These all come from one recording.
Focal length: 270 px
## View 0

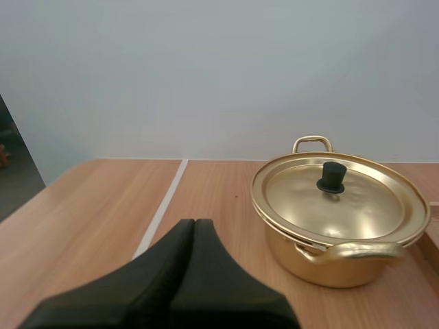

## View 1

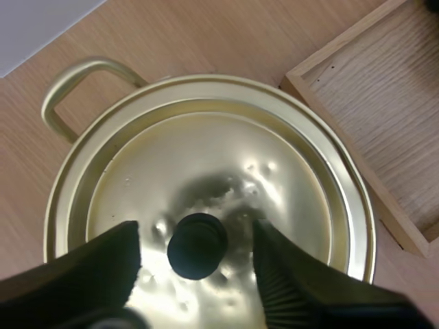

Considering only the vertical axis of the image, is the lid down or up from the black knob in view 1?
up
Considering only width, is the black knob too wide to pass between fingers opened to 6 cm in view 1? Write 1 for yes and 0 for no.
0
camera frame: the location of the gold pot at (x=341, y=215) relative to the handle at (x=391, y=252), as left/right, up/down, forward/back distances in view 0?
left 1.0 cm, up 1.5 cm and forward 5.7 cm
